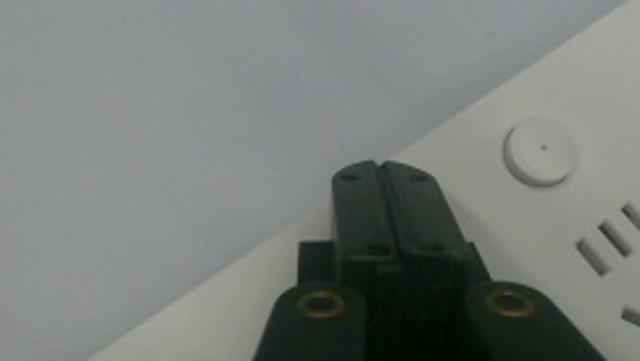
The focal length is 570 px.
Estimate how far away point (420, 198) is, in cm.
8.5
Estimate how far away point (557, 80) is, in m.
0.12
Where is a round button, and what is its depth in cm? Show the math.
Position in the image: (538, 148)
Opposite edges: (514, 127), (565, 178)
Size in pixels = √((565 − 514)² + (178 − 127)²) = 72 px
Actual size ≈ 1.4 cm
Distance from the camera = focal length × actual size / size in pixels = 570 × 1.4 / 72 = 11.1 cm
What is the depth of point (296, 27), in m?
0.16
